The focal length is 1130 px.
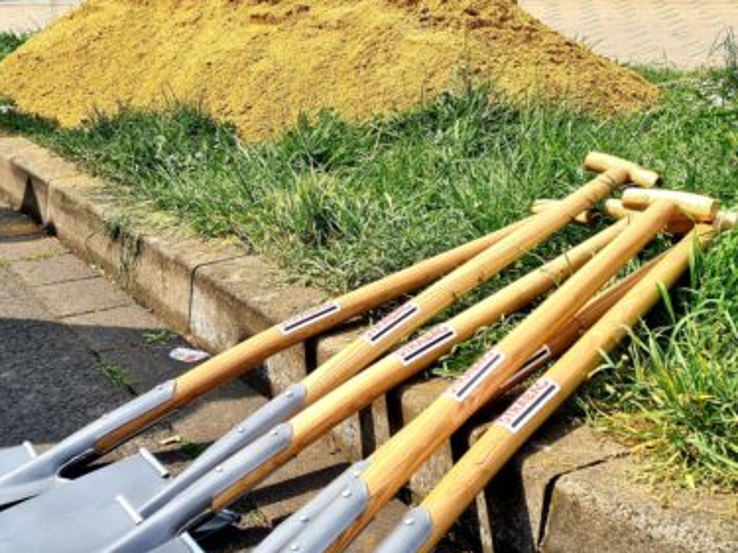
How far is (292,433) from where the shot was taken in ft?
7.32

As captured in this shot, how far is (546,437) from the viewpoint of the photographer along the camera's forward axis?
2166 mm

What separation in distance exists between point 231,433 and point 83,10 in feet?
16.1

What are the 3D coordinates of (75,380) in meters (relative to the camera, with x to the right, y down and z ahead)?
(-0.81, 0.29, 3.09)

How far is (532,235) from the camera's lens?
2.74 m

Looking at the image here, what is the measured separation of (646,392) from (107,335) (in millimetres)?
1778

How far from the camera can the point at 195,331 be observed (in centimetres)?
335

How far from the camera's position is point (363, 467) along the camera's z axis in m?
2.06

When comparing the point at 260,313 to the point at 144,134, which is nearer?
the point at 260,313

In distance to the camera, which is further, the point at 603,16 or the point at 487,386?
the point at 603,16

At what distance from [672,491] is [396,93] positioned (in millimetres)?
2954

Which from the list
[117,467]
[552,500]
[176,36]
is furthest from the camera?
[176,36]

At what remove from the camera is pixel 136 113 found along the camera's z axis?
4888 mm

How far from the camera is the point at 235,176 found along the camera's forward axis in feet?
12.5

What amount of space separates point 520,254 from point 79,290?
5.65 ft

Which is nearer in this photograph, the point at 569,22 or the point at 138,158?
the point at 138,158

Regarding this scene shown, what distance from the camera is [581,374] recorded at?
220 cm

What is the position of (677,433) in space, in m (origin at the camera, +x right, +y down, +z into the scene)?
(0.56, 0.29, 2.07)

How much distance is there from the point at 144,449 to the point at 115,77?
351 centimetres

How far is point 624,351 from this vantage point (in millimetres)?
2366

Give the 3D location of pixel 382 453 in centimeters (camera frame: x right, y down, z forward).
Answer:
(2, 32, 205)

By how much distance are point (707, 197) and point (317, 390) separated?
108 centimetres

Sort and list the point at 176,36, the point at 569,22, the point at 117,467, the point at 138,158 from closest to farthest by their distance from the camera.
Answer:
1. the point at 117,467
2. the point at 138,158
3. the point at 176,36
4. the point at 569,22
